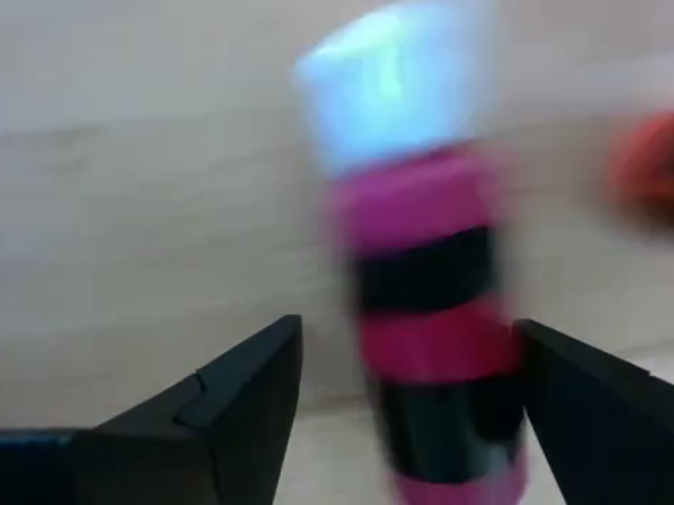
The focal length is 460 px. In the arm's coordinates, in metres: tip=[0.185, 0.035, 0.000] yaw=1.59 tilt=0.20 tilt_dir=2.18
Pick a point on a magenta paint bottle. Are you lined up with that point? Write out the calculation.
Magenta paint bottle: at (395, 132)
Going straight down, the gripper lands at: (408, 335)
Error right in the picture ~ -0.005 m
Error up in the picture ~ 0.047 m
Picture right, in the arm's axes = (cos(yaw), sin(yaw)) = (cos(1.59), sin(1.59)) = (-0.019, 1.000)
Picture up, in the arm's axes = (-sin(yaw), cos(yaw)) = (-1.000, -0.019)
Move = error right * picture right + error up * picture up = -0.005 * (-0.019, 1.000) + 0.047 * (-1.000, -0.019) = (-0.047, -0.006) m
Target = tip + move = (0.185, 0.035) + (-0.047, -0.006) = (0.138, 0.029) m
Distance to move = sqrt((-0.047)**2 + (-0.006)**2) = 0.047 m
Lined up (within 0.02 m)? 0.047 >= 0.02, so no
